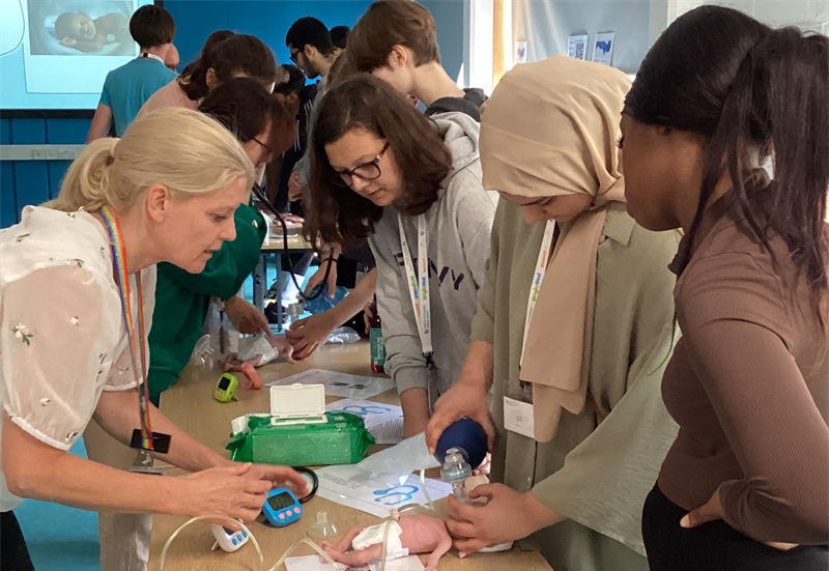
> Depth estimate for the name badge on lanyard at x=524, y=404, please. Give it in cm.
Maybe 177.7 centimeters.
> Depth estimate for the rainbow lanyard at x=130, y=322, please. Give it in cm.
Maybe 180.9 centimeters.
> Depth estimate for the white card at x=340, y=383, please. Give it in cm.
Maybe 239.2 centimeters.
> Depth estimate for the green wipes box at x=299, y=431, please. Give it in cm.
Maybe 195.8 centimeters.
